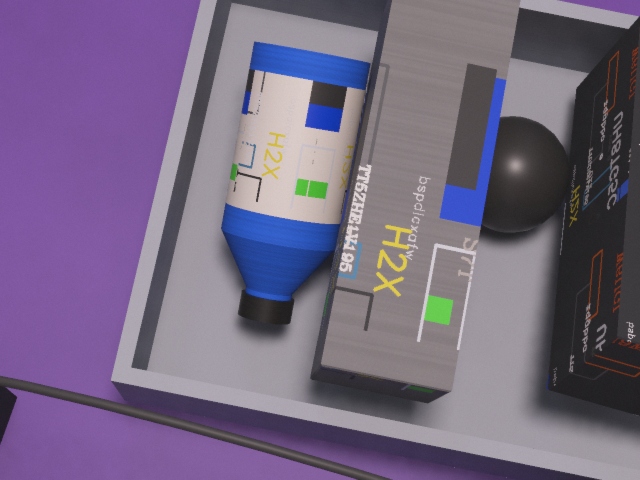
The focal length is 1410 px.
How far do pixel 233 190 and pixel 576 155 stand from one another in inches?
7.75

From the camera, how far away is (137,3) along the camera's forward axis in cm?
86.5

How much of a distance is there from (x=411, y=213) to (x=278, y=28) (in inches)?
8.02

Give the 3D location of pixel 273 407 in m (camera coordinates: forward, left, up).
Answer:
(0.731, 0.024, -0.087)

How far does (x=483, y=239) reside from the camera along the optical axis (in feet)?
2.732

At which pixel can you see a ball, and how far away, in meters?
(524, 176), 0.775 meters

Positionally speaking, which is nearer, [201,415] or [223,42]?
[201,415]

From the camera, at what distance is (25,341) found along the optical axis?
81.1 centimetres

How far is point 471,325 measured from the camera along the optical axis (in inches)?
32.26

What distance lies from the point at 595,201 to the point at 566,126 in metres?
0.112

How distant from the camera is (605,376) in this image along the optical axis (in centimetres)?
71.4

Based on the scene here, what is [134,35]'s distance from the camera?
860 mm

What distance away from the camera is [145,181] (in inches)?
32.96

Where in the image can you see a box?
(416, 198)

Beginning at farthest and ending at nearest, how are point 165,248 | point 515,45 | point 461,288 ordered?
point 515,45 > point 165,248 > point 461,288

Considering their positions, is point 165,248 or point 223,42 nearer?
point 165,248

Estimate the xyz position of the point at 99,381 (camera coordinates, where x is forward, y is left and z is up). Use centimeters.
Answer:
(80.7, 12.6, -8.1)

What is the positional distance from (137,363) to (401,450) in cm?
15.2

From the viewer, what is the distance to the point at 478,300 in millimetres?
823
